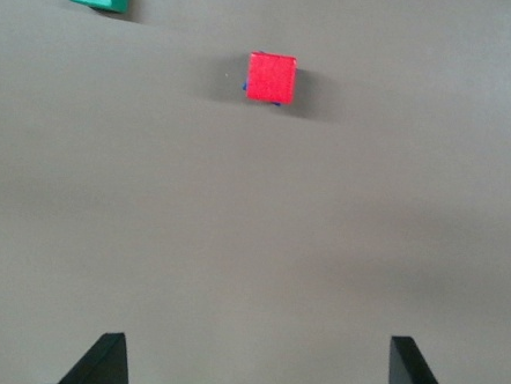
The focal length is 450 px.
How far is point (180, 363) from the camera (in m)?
0.675
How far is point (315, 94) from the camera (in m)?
0.578
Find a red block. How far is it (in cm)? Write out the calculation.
Position in the image: (271, 81)
Edge pixels: (248, 74), (294, 81)
Apparent size = sqrt((294 - 248)**2 + (81 - 74)**2) = 47 px
Actual size ~ 5.0 cm
Distance = focal length * actual size / apparent size = 450 * 5.0 / 47 = 47.9 cm
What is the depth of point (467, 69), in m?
0.572
